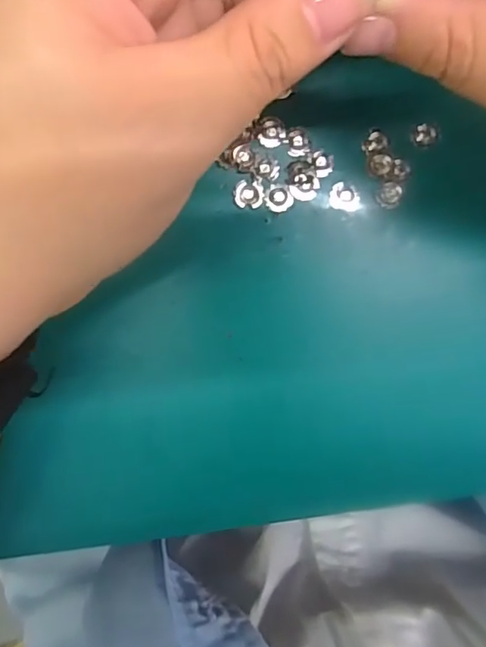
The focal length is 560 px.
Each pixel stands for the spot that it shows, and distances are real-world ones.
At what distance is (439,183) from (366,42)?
4.81 inches

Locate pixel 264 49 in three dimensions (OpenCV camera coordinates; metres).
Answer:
(0.004, -0.059, 0.115)

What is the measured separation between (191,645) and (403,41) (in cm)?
20.5

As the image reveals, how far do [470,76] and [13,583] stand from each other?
19.01 inches

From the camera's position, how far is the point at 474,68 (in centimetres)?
12.3

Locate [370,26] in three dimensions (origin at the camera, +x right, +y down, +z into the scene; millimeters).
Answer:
(29, -69, 125)

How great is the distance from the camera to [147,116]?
105mm

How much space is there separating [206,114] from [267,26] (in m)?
0.02

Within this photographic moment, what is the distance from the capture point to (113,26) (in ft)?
0.35

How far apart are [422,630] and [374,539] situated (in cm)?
7.0

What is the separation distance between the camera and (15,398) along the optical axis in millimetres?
151

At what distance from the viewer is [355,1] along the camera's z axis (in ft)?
0.38

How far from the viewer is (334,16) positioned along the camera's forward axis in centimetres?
11.6

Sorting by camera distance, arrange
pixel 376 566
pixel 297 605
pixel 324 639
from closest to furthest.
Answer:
pixel 324 639, pixel 297 605, pixel 376 566

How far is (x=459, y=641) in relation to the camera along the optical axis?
21.8cm

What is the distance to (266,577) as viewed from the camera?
0.851 ft

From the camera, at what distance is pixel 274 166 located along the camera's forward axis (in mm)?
203

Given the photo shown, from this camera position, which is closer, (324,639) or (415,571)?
(324,639)

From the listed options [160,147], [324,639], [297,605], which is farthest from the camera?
[297,605]

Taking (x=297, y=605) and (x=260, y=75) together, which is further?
(x=297, y=605)

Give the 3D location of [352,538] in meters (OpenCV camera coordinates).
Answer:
(0.053, 0.105, 0.296)

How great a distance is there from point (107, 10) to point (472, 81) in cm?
8.1

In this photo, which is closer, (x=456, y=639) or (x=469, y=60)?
(x=469, y=60)
